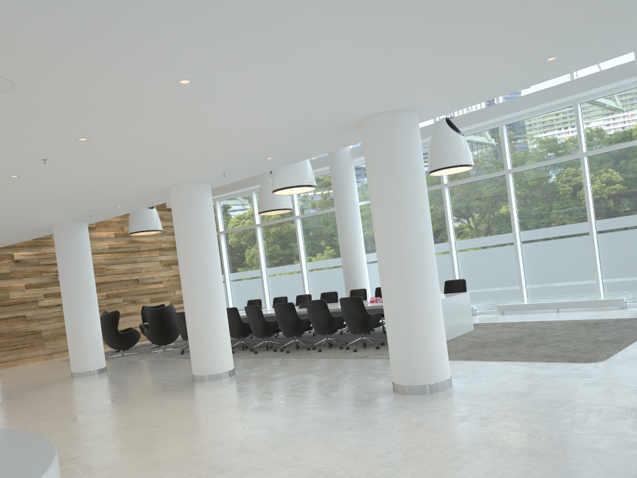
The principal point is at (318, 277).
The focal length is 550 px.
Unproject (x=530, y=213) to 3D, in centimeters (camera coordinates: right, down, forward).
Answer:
(469, -140, 1218)

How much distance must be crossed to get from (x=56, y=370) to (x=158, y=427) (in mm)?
7958

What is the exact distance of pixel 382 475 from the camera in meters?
3.84

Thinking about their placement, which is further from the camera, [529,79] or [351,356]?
[351,356]

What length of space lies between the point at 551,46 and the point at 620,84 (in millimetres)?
7227

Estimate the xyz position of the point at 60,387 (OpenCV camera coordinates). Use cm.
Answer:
(-465, 198, 992)

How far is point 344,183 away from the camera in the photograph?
14312mm

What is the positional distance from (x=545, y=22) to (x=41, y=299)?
14845mm

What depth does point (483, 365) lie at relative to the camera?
712cm

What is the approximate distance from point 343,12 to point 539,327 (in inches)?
302

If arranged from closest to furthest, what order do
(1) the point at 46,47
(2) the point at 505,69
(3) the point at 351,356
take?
(1) the point at 46,47, (2) the point at 505,69, (3) the point at 351,356

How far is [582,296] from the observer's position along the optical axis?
1161cm

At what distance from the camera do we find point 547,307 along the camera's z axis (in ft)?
38.5

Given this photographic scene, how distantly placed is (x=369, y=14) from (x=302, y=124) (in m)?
2.50

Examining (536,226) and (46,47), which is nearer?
(46,47)

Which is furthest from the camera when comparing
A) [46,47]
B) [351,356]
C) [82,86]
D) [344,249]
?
[344,249]

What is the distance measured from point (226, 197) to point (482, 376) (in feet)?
42.3

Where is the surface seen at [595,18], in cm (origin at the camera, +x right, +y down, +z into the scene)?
(210, -196, 417)

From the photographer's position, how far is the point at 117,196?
896 centimetres

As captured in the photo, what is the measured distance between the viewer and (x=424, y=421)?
4.99m

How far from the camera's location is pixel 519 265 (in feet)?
40.3

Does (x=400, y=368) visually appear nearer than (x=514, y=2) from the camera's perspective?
No

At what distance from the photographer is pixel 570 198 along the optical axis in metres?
11.6
